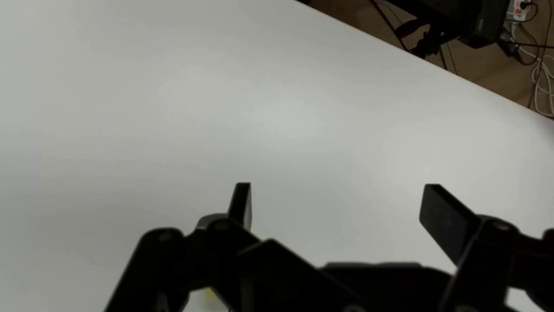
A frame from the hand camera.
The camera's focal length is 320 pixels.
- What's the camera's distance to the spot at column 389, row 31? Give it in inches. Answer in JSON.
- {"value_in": 57.5}
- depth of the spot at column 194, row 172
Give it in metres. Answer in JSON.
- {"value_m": 0.468}
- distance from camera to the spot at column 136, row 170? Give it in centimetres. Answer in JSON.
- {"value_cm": 44.7}
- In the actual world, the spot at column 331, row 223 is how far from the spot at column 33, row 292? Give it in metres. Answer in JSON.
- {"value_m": 0.431}
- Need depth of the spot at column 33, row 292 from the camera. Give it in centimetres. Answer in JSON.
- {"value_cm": 42.0}
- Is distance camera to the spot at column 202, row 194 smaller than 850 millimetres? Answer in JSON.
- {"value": true}
